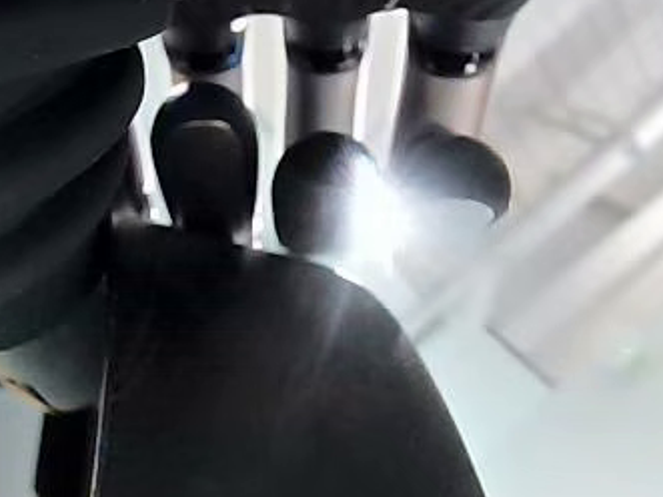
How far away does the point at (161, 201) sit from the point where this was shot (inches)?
4.5 inches.
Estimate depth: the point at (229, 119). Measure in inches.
That's 4.4 inches.
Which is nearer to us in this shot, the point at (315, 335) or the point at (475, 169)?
The nearer one is the point at (315, 335).
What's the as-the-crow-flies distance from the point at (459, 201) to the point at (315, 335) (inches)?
About 1.8 inches.
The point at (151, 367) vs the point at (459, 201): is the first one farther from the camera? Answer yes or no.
No
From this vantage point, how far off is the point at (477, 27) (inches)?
The depth is 4.3 inches.
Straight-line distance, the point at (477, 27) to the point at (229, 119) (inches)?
My estimate is 1.8 inches.
